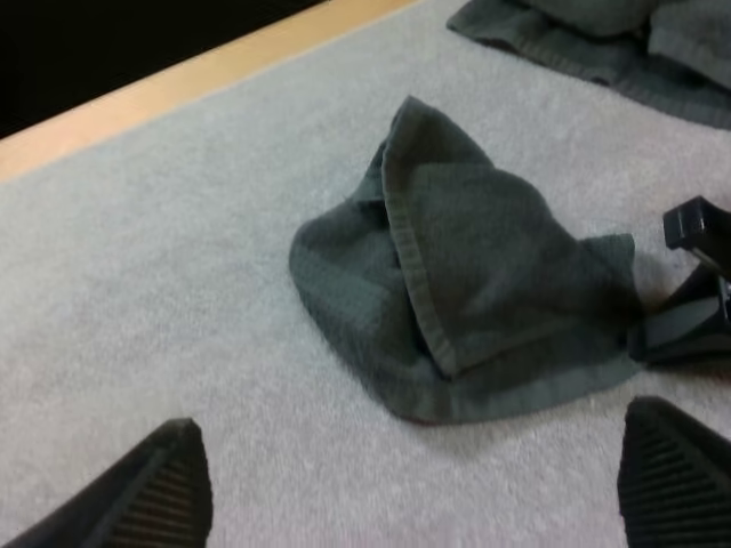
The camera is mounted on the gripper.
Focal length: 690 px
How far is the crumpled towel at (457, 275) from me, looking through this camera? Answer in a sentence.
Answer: It's about 0.399 metres away.
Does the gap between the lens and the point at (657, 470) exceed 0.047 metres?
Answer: Yep.
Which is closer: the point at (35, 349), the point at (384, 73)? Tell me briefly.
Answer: Closer: the point at (35, 349)
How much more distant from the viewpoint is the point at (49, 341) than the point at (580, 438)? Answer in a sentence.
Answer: That's about 0.092 metres.
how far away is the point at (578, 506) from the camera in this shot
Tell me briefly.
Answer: Close to 0.367 metres.
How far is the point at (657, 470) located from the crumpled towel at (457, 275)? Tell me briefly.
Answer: ~0.313 metres
